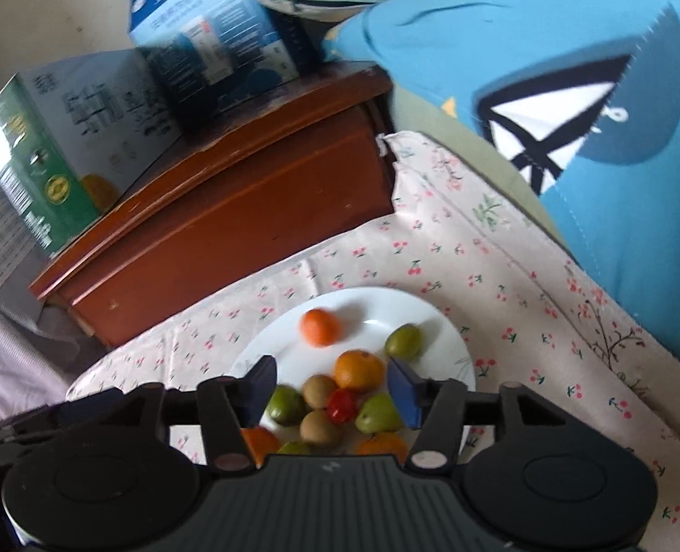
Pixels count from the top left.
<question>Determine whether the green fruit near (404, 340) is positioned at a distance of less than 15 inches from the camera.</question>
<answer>yes</answer>
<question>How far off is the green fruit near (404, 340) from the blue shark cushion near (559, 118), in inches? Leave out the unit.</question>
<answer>6.7</answer>
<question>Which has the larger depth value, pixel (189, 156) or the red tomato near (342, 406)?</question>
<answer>pixel (189, 156)</answer>
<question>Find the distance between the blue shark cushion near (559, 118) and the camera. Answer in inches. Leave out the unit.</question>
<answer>4.2</answer>
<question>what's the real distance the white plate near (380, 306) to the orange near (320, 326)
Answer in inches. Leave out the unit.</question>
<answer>2.1</answer>
